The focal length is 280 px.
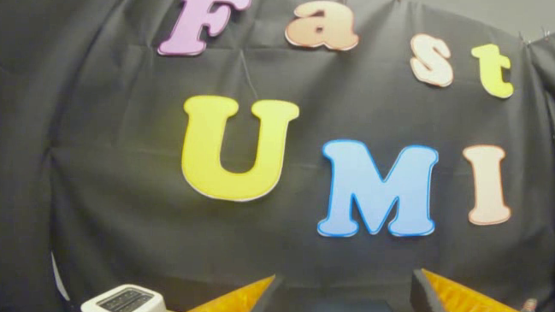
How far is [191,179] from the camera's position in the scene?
0.785 metres

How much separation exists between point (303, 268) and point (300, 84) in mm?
634

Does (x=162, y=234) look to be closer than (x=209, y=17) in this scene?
Yes

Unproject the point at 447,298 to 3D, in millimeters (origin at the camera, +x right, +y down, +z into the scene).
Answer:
(73, 77, 91)

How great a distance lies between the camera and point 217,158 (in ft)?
2.610

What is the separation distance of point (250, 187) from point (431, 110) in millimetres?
649

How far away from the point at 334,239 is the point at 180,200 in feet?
1.540

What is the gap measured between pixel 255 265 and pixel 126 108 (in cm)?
70.0

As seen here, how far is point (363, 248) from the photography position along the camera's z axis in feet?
2.406

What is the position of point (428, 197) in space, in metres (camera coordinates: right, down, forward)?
(0.465, 0.150, 0.748)

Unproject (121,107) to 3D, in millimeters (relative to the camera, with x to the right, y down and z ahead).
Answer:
(-554, -182, 828)

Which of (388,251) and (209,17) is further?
(209,17)

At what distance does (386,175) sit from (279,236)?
381 mm

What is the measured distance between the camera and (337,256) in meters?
0.733

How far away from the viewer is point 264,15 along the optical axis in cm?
88.2

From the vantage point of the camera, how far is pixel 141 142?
0.807m

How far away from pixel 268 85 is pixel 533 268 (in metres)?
1.196

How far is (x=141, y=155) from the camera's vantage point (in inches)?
31.44

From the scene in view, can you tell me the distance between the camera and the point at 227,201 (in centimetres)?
77.5

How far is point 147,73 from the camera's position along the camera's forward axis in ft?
2.791

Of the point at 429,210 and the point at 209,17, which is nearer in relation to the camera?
the point at 429,210
